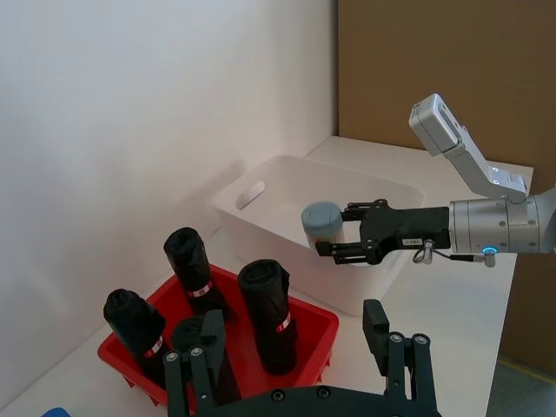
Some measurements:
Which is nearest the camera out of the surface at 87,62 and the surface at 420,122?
the surface at 420,122
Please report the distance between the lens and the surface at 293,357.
42.3 centimeters
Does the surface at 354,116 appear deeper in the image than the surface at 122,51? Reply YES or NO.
YES
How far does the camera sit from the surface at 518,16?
65.5 centimeters
